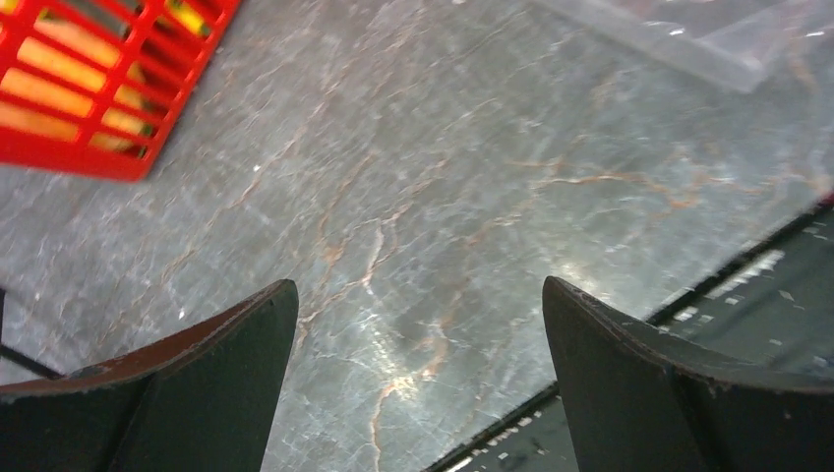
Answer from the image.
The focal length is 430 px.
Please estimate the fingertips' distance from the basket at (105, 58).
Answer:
~0.207 meters
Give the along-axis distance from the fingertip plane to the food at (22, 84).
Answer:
~0.092 meters
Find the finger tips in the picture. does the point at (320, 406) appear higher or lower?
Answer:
lower
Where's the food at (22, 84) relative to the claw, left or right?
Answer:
left
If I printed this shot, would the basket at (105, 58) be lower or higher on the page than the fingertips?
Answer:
higher
